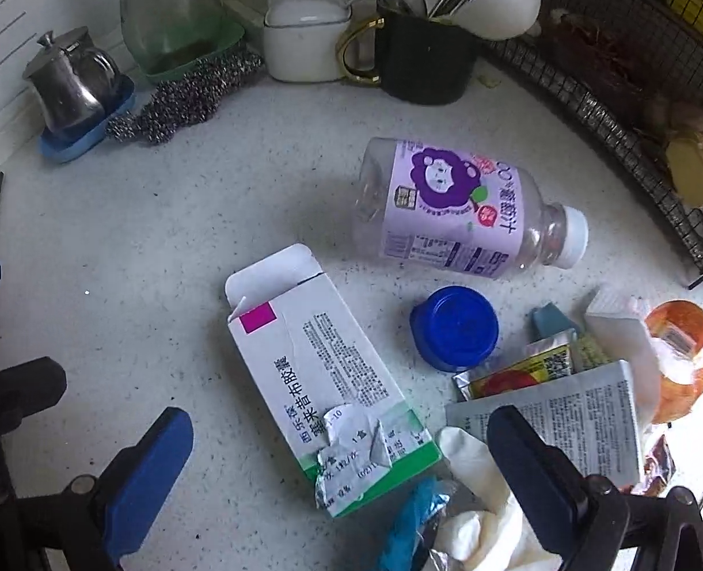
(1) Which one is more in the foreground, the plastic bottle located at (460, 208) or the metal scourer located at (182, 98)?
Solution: the plastic bottle
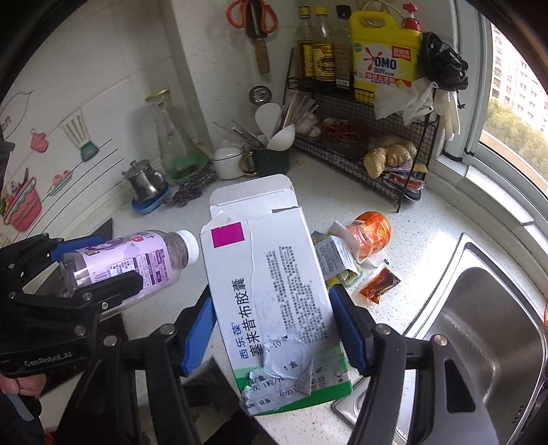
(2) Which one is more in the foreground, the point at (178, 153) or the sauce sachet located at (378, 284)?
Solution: the sauce sachet located at (378, 284)
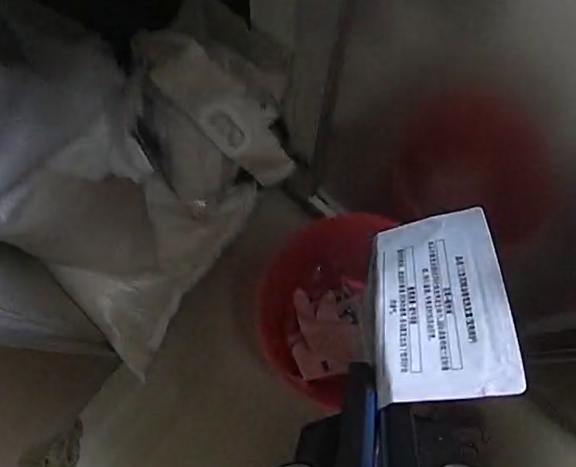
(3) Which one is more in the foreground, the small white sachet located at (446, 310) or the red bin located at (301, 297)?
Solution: the small white sachet
